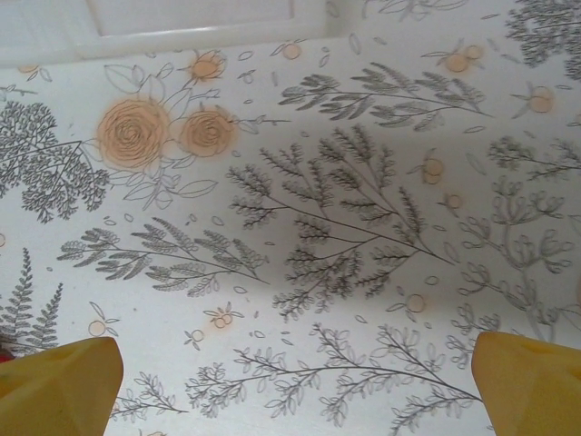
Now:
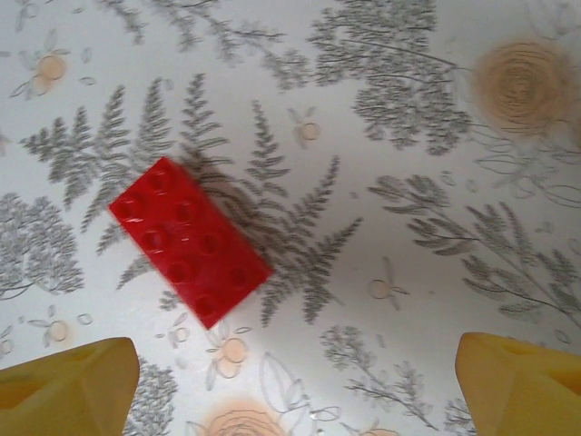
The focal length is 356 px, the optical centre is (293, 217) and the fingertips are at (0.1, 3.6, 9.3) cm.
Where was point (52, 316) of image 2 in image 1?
out of view
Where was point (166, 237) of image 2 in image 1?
out of view
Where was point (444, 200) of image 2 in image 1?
[113, 238]
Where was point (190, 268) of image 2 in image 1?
out of view
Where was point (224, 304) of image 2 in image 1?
out of view
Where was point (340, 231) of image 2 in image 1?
[50, 300]
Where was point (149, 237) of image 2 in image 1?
out of view
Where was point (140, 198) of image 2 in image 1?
out of view
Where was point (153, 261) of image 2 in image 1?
out of view
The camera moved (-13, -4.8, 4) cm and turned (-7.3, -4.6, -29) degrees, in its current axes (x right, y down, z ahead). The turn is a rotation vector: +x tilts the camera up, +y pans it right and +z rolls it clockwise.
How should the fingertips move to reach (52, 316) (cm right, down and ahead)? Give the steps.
Same point in image 1: out of view, so can't triangulate
Estimated depth ≈ 15.9 cm
Right of the camera ≈ -10.9 cm
Down from the camera ≈ 4.5 cm
Offset = (right, down, depth) - fingertips = (-10.9, 4.5, 15.9) - (0.1, 3.6, 9.3) = (-11.0, 0.9, 6.6) cm
If I closed now, would that point be between the fingertips? no
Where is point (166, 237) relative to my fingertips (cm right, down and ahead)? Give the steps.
Same point in image 1: out of view, so can't triangulate
Estimated depth ≈ 13.5 cm
Right of the camera = (x - centre x) * depth / focal length = (166 - 293) * 13.5 / 356 = -4.8 cm
Down from the camera = (y - centre y) * depth / focal length = (237 - 217) * 13.5 / 356 = 0.8 cm
Offset = (right, down, depth) - fingertips = (-4.8, 0.8, 13.5) - (0.1, 3.6, 9.3) = (-4.9, -2.8, 4.2) cm
If I closed now, would that point be between the fingertips? no
